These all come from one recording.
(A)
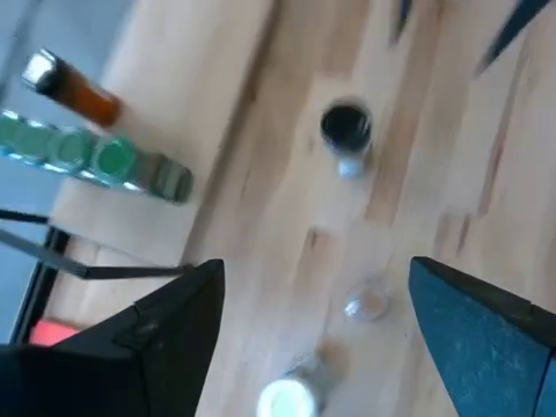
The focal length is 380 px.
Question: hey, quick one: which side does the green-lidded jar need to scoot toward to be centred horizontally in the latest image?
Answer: right

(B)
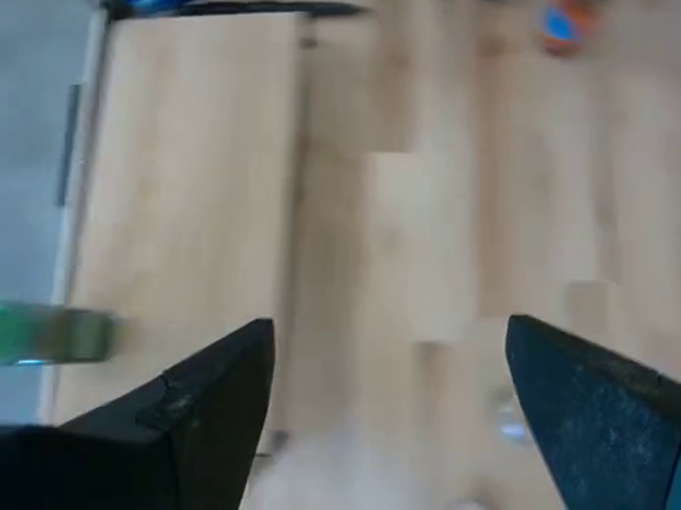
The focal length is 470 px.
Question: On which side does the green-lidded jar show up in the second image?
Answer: left

